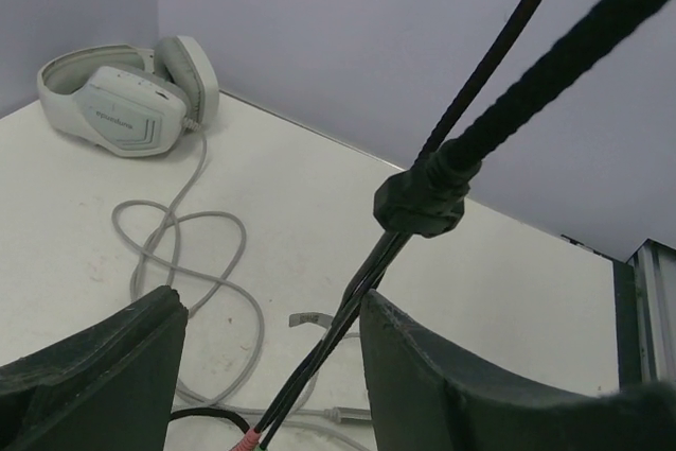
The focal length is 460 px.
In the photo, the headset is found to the left of the gripper.
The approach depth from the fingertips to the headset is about 313 mm.
